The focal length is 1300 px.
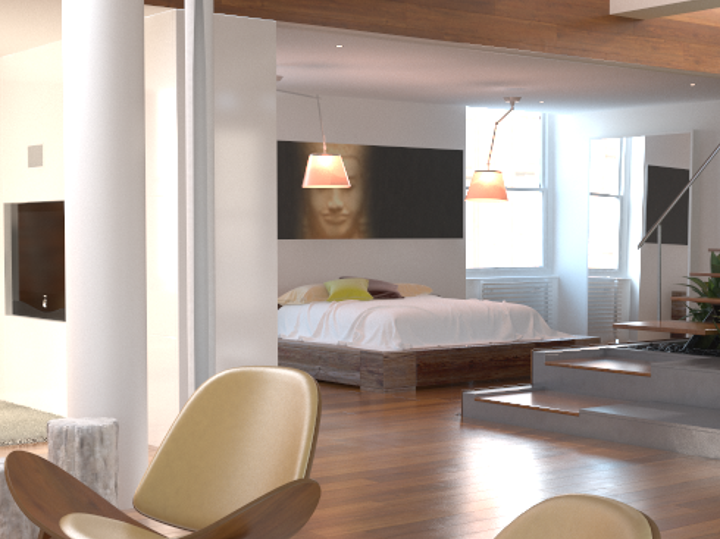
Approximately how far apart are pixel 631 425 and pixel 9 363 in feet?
13.4

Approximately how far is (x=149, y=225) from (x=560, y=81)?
4584 mm

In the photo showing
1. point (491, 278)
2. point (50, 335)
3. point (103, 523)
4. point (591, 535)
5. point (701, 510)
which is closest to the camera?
point (591, 535)

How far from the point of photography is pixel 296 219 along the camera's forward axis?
11423 millimetres

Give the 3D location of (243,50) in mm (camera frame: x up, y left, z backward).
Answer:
(1154, 613, -6933)

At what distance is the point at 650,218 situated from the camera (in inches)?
486

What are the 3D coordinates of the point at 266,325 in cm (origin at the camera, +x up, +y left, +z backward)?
(-30, 50, -705)

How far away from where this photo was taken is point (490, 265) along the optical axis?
13114 millimetres

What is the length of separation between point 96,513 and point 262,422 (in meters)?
0.53

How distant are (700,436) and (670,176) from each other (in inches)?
237

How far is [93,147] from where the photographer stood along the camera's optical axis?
209 inches

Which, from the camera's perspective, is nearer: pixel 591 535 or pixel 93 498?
pixel 591 535

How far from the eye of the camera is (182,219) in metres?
6.74

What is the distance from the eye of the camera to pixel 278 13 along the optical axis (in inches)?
278

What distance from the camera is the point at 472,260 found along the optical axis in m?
13.0

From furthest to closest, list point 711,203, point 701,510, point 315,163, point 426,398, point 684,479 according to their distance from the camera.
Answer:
point 711,203 > point 315,163 > point 426,398 > point 684,479 > point 701,510

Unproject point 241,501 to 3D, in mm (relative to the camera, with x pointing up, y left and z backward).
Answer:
(-655, 332, -3690)

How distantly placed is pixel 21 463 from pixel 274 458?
2.25 feet

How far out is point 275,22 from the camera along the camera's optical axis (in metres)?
7.05

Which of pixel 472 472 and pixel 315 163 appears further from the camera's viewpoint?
pixel 315 163

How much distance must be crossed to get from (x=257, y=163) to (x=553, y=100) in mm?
5556

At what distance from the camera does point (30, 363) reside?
832cm

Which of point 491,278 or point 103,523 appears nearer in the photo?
point 103,523
